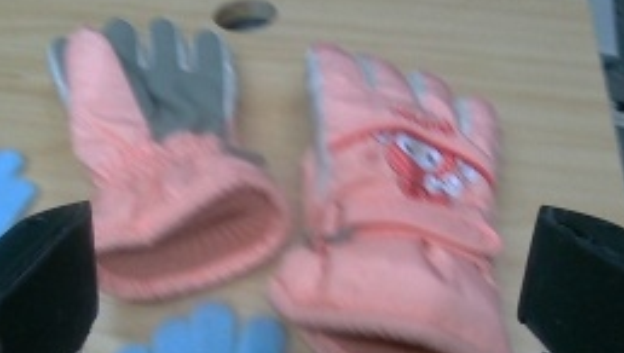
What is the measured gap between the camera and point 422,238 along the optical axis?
0.21 meters

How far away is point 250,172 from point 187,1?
0.26m

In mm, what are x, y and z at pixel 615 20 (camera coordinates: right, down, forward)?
(808, -416, 1528)

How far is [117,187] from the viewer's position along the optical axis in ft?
0.78

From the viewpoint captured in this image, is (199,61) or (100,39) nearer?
(100,39)

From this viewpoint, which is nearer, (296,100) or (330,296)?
(330,296)

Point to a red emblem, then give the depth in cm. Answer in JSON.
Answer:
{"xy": [434, 168], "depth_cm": 25.5}

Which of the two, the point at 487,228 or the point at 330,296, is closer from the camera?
the point at 330,296

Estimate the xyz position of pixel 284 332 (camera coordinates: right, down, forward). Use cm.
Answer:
(-1.3, 6.9, 23.0)

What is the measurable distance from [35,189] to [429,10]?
12.14 inches

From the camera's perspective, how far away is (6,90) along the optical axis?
1.166ft

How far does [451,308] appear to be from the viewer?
0.19 metres

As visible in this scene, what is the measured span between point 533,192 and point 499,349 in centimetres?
12.3

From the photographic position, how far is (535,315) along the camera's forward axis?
94 millimetres

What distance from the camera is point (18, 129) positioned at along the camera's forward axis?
32.7 cm

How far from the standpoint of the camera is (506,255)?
262 millimetres

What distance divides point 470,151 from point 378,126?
1.91 inches

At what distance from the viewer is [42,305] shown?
0.07 m
